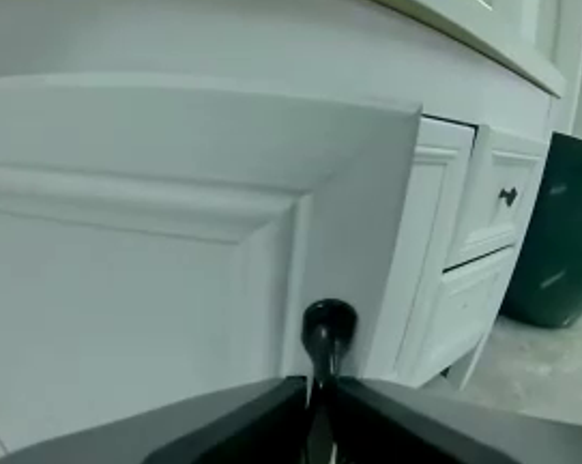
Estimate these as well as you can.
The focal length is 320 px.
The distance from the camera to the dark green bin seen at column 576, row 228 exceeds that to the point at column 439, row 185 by 33.4 cm.
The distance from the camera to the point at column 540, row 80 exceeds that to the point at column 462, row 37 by 12.9 cm.
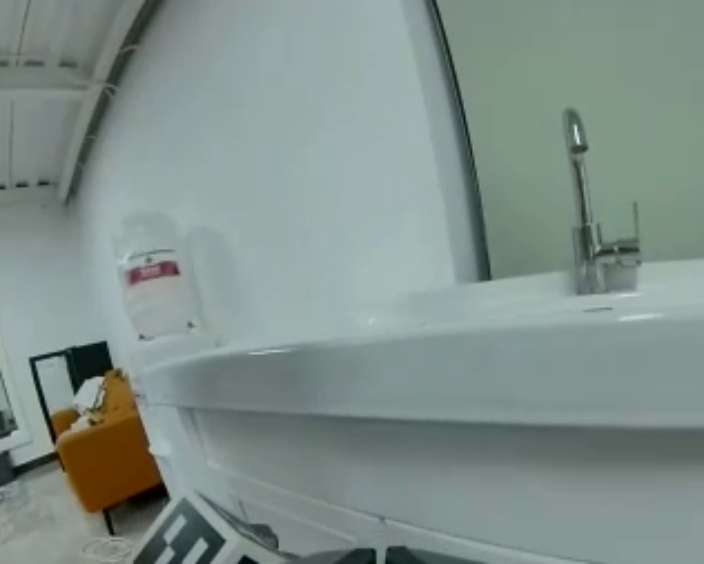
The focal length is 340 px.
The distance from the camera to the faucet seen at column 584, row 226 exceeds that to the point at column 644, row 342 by 36.6 cm.
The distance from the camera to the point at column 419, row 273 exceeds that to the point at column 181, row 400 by 38.4 cm.
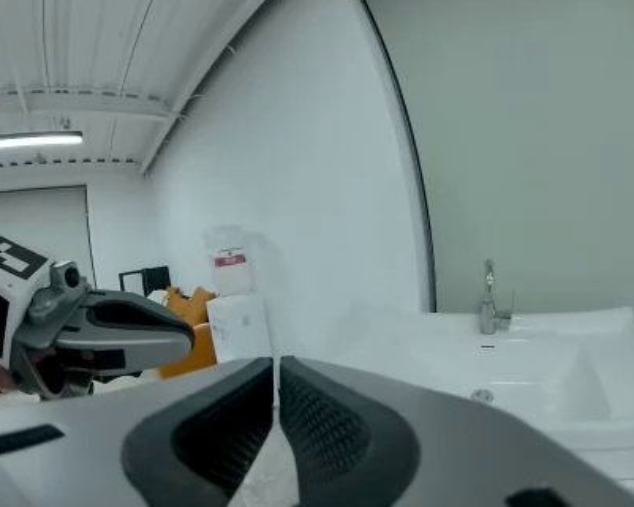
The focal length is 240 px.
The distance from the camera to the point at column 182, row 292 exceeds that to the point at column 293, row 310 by 137.7 cm.
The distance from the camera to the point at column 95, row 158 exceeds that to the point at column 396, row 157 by 174.9 cm.
